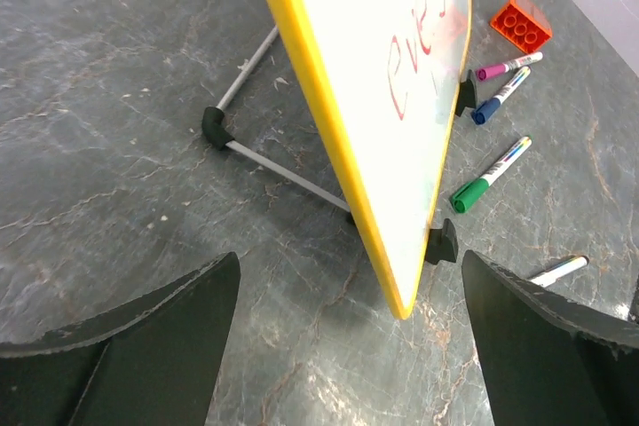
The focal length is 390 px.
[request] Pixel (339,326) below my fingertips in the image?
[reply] yes
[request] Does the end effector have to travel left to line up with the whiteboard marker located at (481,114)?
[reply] no
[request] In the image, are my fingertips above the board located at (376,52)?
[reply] no
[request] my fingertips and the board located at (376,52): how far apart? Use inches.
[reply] 3.0 inches
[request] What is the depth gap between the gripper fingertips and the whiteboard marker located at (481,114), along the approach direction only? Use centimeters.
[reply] 20.6 centimeters
